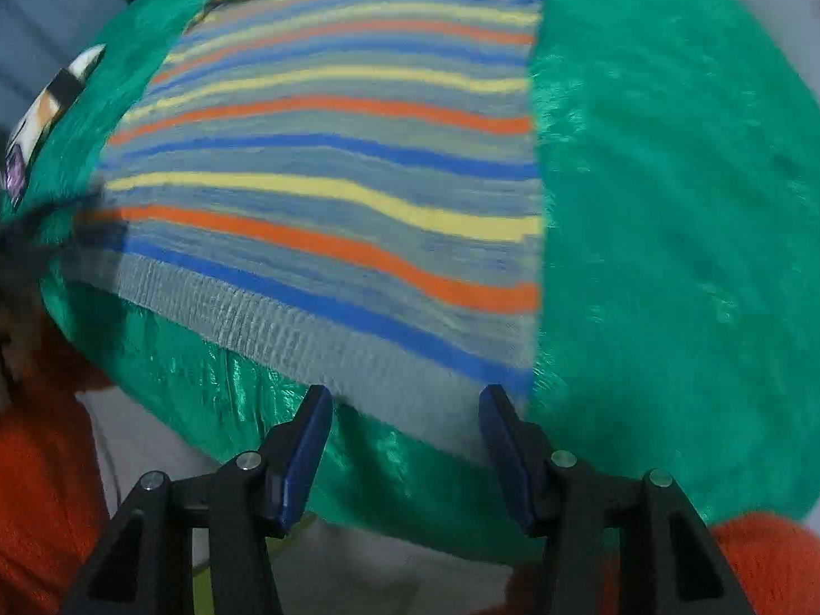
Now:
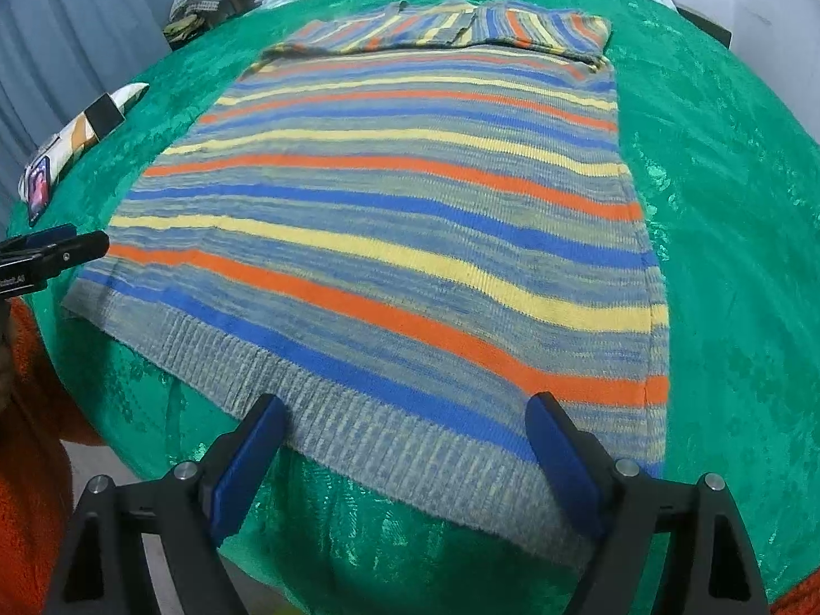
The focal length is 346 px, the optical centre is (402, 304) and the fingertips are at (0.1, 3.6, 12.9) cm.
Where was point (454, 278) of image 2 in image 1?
[345, 197]
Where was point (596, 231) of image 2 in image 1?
[478, 146]
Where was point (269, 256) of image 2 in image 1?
[209, 201]
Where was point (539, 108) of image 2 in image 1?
[454, 28]
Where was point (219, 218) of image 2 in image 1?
[170, 174]
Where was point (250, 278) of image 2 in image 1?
[195, 222]
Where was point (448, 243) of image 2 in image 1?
[345, 168]
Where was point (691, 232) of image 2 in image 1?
[592, 144]
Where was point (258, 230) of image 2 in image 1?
[200, 180]
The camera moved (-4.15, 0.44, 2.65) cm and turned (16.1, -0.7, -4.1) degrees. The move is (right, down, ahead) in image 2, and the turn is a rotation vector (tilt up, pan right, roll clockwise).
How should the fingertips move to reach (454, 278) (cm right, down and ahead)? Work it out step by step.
Match in image 1: (345, 197)
Lens distortion: small
Without the rotation = (345, 197) rotated by (-16.1, 0.7, 4.1) degrees = (356, 294)
Disparity in x = 356 - 454 = -98 px
Pixels from centre = 356 - 402 = -46 px
Depth = (focal length * move right - pixels from centre * move ahead) / disparity = (346 * (-4.15) - (-46) * 2.65) / (-98) = (-1435.9 - (-121.9)) / (-98) = -1314 / (-98) = 13.4 cm
Right of the camera = (x - centre x) * depth / focal length = (454 - 402) * 13.4 / 346 = 2.0 cm
Down from the camera = (y - centre y) * depth / focal length = (278 - 304) * 13.4 / 346 = -1.0 cm
From the fingertips = (right, down, depth) - fingertips = (2.0, -1.0, 13.4) - (0.1, 3.6, 12.9) = (1.9, -4.6, 0.5) cm
If I closed now, would that point be between the fingertips? no
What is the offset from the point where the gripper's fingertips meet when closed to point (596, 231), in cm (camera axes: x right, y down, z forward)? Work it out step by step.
Match in image 1: (478, 146)
Lens distortion: too large to triangulate
Estimated depth: about 12.8 cm
Right of the camera: about 8.3 cm
Down from the camera: about -3.1 cm
From the fingertips = (right, down, depth) - fingertips = (8.3, -3.1, 12.8) - (0.1, 3.6, 12.9) = (8.2, -6.7, -0.1) cm
If I closed now, would that point be between the fingertips? no
